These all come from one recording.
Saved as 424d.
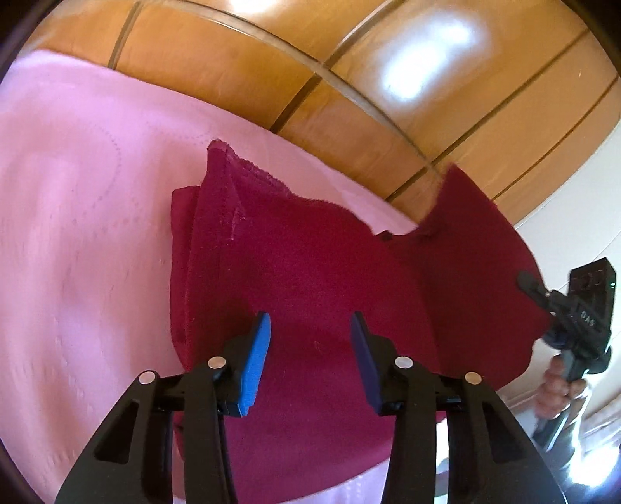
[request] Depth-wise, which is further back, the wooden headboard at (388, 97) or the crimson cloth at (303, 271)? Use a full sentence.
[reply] Of the wooden headboard at (388, 97) and the crimson cloth at (303, 271), the more distant from the viewpoint is the wooden headboard.
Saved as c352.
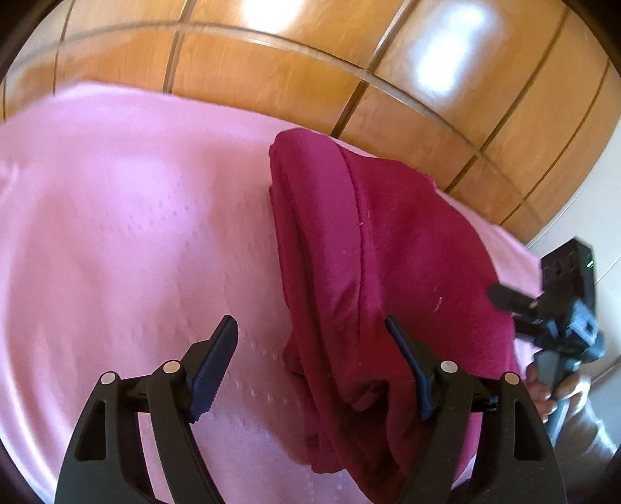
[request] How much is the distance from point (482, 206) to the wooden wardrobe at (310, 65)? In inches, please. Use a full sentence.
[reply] The 3D distance between point (482, 206) and the wooden wardrobe at (310, 65) comes to 28.7 in.
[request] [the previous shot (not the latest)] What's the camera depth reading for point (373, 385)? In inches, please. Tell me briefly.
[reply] Point (373, 385) is at a depth of 3.0 in.
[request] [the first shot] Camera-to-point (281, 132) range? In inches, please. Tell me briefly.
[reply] The camera is separated from point (281, 132) by 17.9 in.
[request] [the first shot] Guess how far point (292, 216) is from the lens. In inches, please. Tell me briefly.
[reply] The photo places point (292, 216) at a depth of 8.0 in.
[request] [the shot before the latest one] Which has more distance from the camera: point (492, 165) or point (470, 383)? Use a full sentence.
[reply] Out of point (470, 383) and point (492, 165), the one further from the camera is point (492, 165).
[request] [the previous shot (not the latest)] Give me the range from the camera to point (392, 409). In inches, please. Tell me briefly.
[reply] Point (392, 409) appears at a camera distance of 2.6 in.
